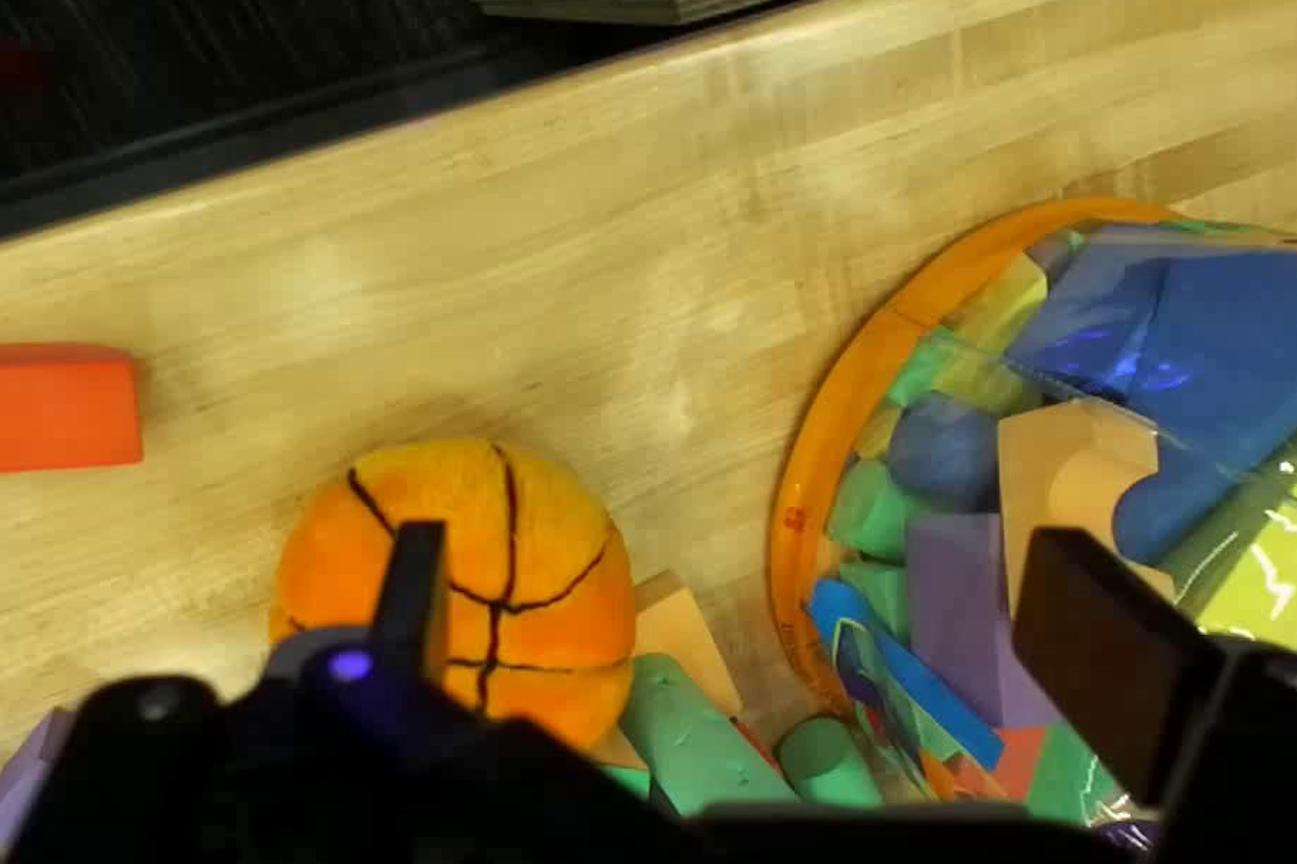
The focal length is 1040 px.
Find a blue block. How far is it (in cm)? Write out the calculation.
Location: (946, 437)
Opposite edges: (929, 501), (972, 407)
Apparent span = √((972 − 929)² + (501 − 407)²) = 103 px
Actual span ≈ 4.0 cm
Depth = focal length × actual span ÷ apparent span = 1040 × 4.0 ÷ 103 = 40.4 cm
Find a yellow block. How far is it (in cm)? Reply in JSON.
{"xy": [1267, 558], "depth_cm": 36.7}
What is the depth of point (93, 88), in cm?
121.4
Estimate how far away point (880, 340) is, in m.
0.453
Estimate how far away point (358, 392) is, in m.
0.414
